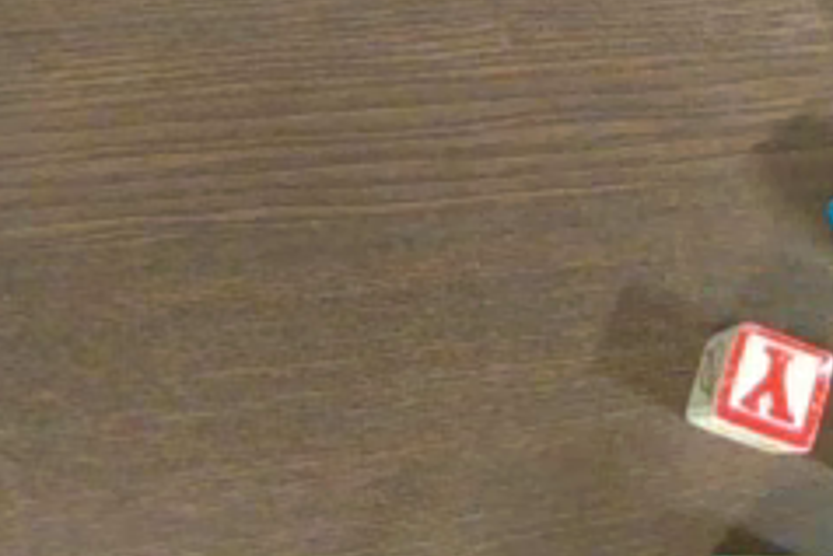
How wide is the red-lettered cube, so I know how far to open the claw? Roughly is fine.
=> Roughly 4cm.
